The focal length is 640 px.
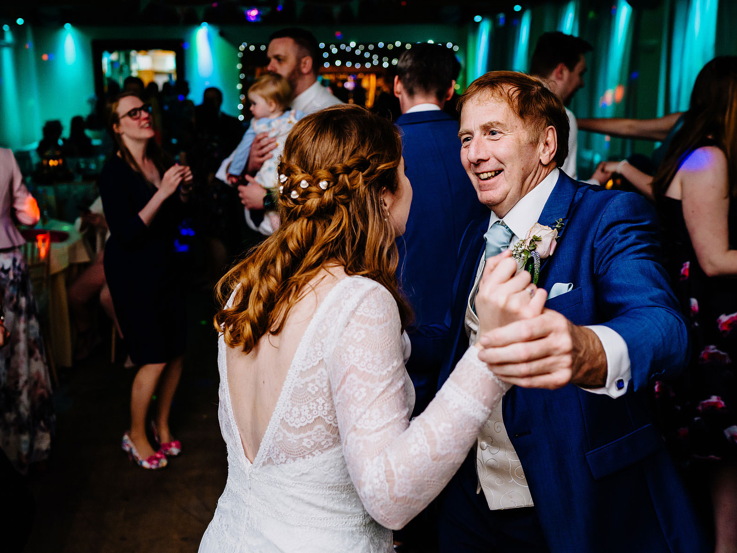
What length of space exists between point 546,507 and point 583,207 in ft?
1.96

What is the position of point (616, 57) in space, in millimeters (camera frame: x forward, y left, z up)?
(6833, -2632, 2326)

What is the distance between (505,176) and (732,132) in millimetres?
1148

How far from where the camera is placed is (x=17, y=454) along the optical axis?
9.58 ft

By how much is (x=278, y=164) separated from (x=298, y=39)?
2.22 metres

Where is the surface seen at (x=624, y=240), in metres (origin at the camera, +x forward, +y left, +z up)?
(1.19, -0.47, 0.07)

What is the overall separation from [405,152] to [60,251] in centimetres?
277

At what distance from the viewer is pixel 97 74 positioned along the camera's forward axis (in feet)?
36.2

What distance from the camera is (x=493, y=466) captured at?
1428 mm

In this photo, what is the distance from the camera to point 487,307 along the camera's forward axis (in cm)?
79

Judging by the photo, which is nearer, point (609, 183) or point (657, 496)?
point (657, 496)

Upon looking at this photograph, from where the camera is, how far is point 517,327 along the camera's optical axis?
742 millimetres

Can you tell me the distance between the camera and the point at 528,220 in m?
1.42

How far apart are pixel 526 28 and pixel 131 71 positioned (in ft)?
22.0

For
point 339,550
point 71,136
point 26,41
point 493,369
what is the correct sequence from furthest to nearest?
1. point 26,41
2. point 71,136
3. point 339,550
4. point 493,369

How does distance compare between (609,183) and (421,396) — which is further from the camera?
(609,183)

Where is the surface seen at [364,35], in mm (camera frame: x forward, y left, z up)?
(11523, 67, 4338)

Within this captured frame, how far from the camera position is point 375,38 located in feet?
38.0

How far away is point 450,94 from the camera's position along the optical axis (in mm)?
2497

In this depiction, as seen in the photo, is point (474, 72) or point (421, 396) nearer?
point (421, 396)

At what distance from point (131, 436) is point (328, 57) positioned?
371 inches

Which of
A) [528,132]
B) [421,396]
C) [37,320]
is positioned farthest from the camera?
[37,320]

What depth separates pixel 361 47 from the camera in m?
11.4
